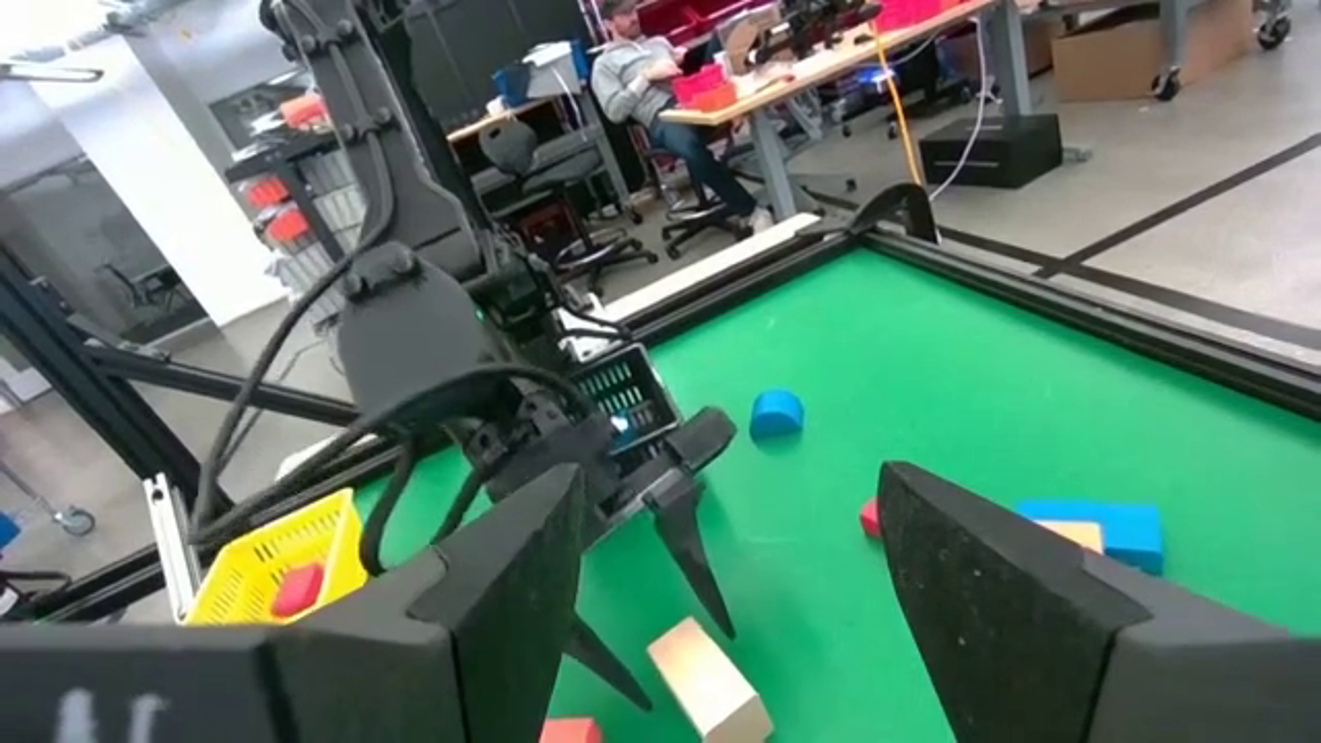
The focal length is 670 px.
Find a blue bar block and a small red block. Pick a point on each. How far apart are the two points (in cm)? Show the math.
Blue bar block: at (777, 409), depth ≈ 47.2 cm
Small red block: at (300, 585), depth ≈ 50.3 cm
Difference across the image ≈ 38.1 cm
Depth difference = 50.3 - 47.2 = 3.1 cm
Total distance = sqrt(difference across the image^2 + depth difference^2) = sqrt(38.1^2 + 3.1^2) = 38.2 cm
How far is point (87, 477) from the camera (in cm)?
346.8
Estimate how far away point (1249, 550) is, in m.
0.284
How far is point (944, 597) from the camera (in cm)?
8.4
